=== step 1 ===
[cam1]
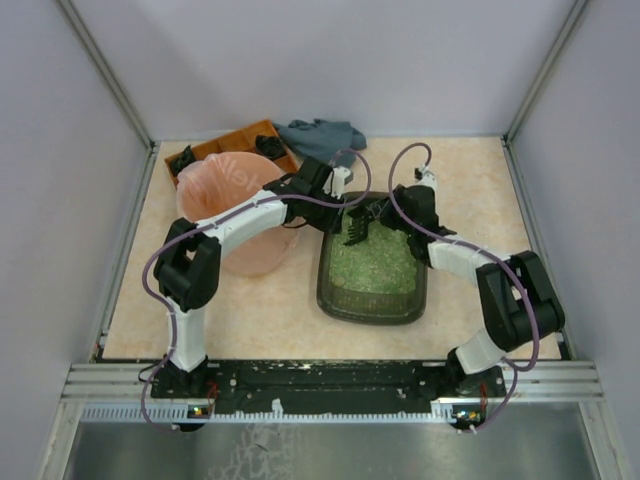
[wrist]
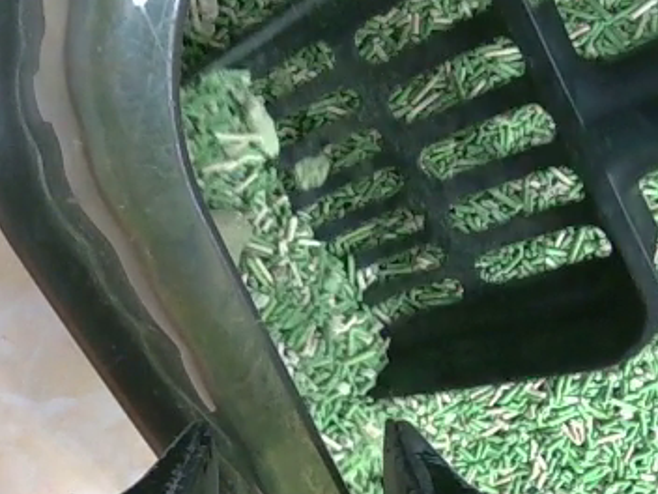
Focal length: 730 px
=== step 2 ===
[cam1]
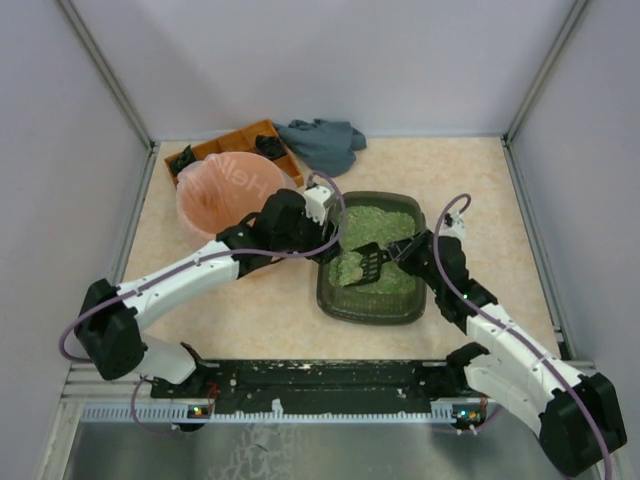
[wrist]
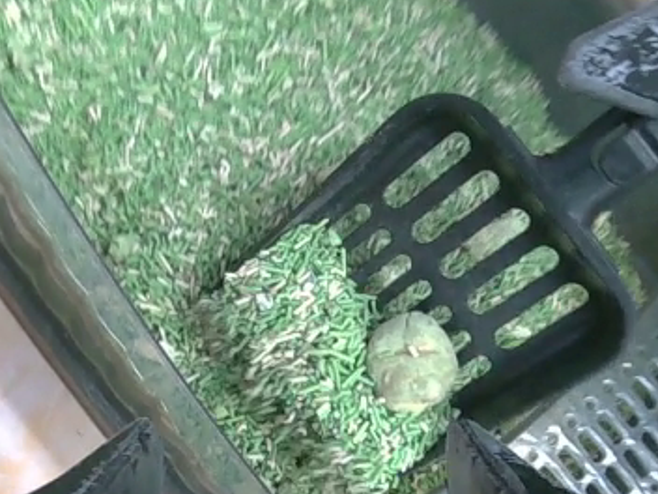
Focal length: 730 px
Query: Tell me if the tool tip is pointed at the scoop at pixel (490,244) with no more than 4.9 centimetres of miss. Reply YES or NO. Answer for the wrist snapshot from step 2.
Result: NO.
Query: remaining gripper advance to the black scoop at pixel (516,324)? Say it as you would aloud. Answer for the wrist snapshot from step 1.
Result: Four centimetres.
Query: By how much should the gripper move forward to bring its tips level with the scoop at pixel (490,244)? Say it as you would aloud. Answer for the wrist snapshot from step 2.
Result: Nine centimetres.
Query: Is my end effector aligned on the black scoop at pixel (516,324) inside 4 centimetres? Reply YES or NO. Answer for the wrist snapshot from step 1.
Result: NO.
